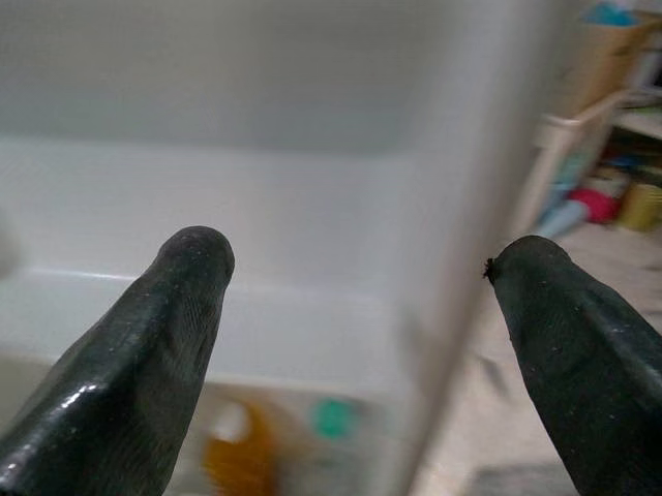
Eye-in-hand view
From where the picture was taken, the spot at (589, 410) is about 0.067 m away.
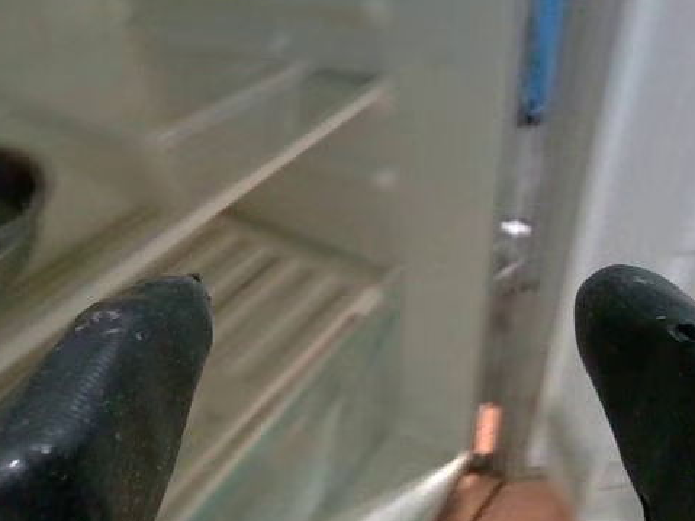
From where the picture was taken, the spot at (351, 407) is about 0.534 m away.
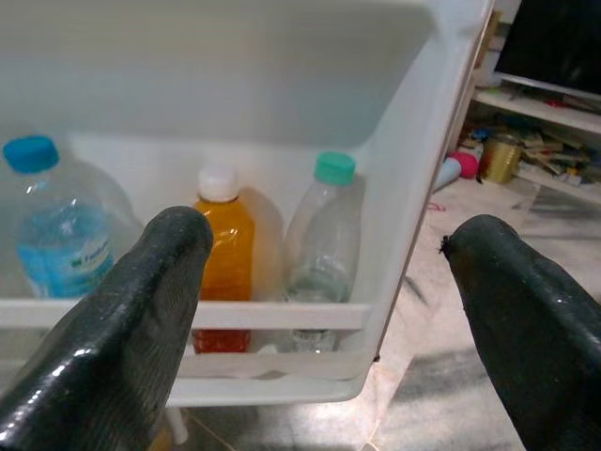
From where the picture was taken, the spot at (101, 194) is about 0.284 m away.
